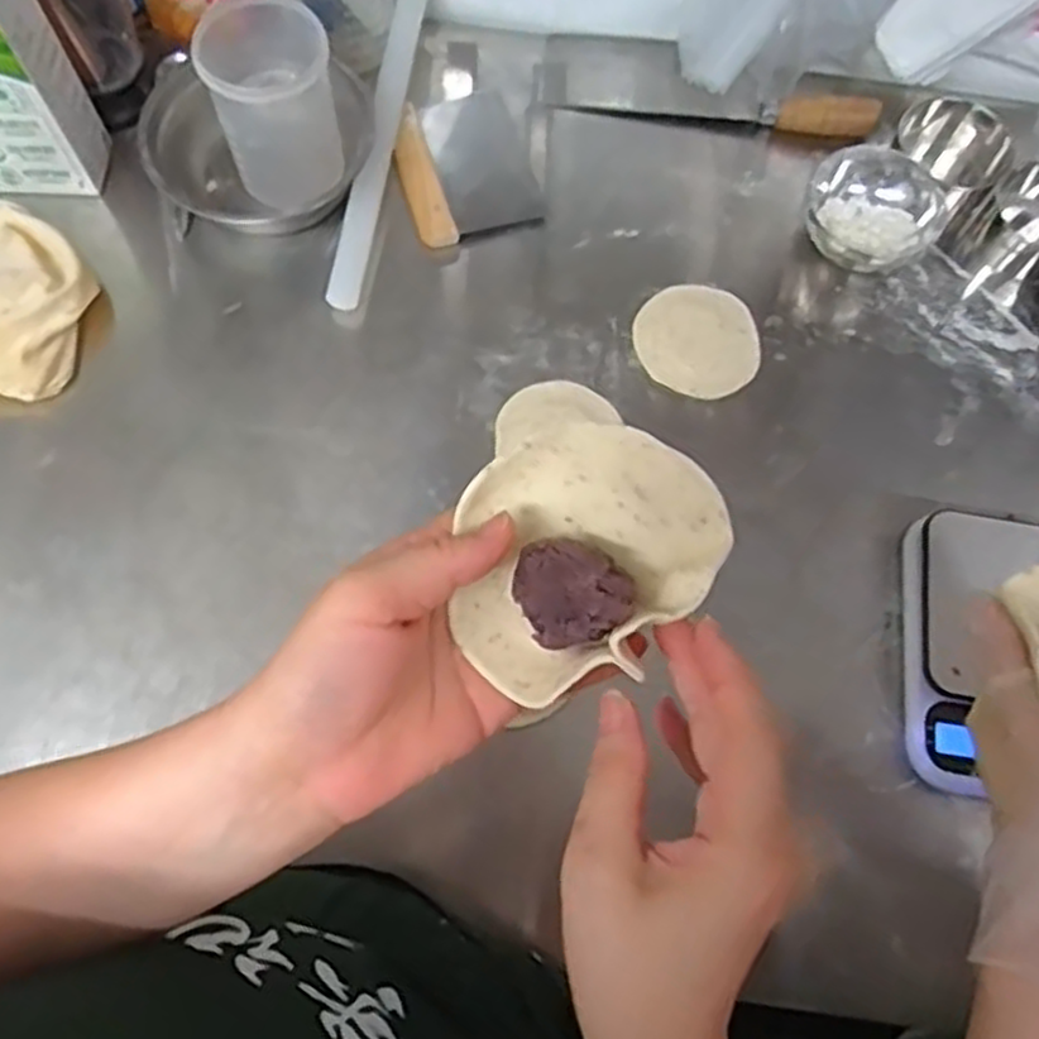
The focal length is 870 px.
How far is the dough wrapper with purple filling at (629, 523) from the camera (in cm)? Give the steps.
Opposite edges: (551, 430), (550, 706)
Actual span: about 9.8 cm
Span in the image = sqrt((551 - 550)^2 + (706 - 430)^2) = 276 px
Depth = focal length * actual span / span in the image = 870 * 9.8 / 276 = 30.9 cm
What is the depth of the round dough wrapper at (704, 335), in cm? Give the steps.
Opposite edges: (632, 342), (761, 342)
Actual span: about 10.6 cm
Span in the image = 761 - 632 = 129 px
Depth = focal length * actual span / span in the image = 870 * 10.6 / 129 = 71.5 cm
